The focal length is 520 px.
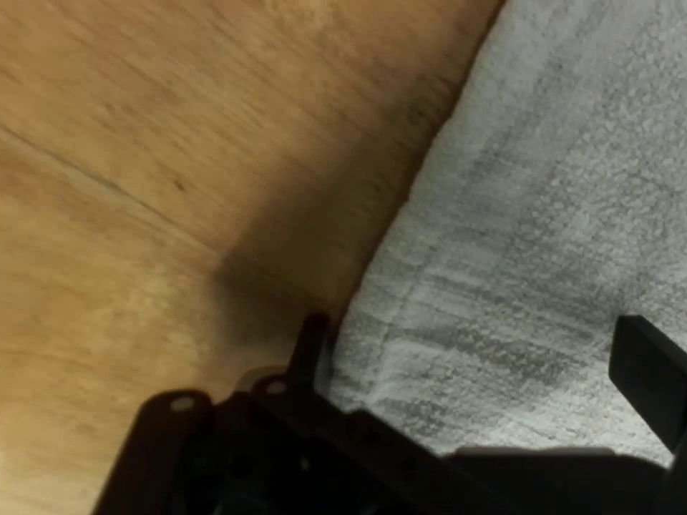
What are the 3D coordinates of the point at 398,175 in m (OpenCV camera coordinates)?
(0.015, -0.022, 0.139)

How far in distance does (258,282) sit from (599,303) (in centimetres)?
10.1

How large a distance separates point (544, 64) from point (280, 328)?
0.334 ft

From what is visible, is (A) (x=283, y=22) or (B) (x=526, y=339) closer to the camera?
(A) (x=283, y=22)

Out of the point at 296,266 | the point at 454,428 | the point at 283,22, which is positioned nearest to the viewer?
the point at 283,22

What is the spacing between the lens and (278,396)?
112 millimetres

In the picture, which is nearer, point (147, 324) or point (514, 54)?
point (514, 54)

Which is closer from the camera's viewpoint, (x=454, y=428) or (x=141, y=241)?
(x=141, y=241)

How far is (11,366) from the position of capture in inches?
6.24

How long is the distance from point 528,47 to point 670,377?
0.292 feet

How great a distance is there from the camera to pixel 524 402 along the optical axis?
16.5 cm

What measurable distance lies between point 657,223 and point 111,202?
150mm

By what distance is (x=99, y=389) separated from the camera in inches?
6.41

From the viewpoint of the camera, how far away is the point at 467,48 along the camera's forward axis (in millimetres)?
127

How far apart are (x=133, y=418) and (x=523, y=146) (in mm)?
142

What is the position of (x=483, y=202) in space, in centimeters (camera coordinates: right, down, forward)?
(3.9, -1.5, 14.3)

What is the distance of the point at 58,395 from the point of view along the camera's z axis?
0.163 meters

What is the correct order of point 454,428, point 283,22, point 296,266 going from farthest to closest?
point 454,428 → point 296,266 → point 283,22

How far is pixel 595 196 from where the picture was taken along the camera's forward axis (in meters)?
0.143

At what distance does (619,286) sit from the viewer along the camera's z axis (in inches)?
5.96

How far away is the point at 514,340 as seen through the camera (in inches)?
6.22

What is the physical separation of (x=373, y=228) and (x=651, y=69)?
0.083 meters

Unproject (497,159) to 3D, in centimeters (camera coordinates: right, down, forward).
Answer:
(4.2, -2.6, 13.9)
